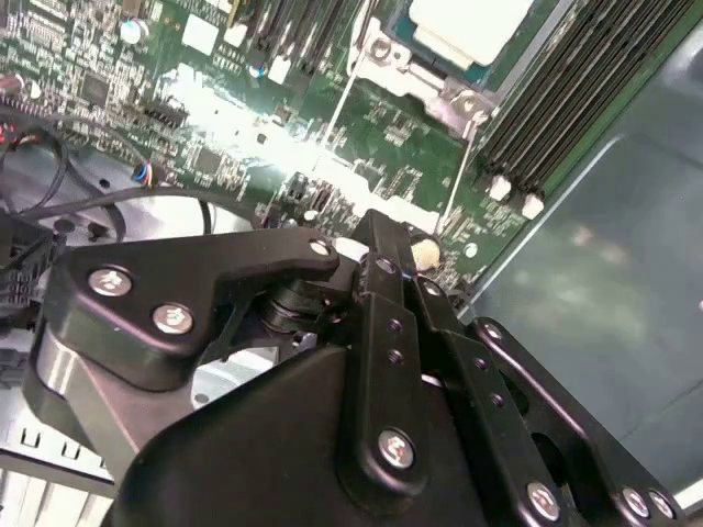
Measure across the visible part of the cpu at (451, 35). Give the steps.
Actual size ≈ 4.2 cm
Edge pixels: (412, 35), (512, 35)
Apparent size = 512 - 412 = 100 px
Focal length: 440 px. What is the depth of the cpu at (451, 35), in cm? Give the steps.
Distance = focal length × actual size / apparent size = 440 × 4.2 / 100 = 18.5 cm
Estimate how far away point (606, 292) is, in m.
0.25
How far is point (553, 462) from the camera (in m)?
0.10
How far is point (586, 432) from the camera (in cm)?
9.8
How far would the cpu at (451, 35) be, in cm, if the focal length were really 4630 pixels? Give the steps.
Distance = focal length × actual size / apparent size = 4630 × 4.2 / 100 = 194.5 cm
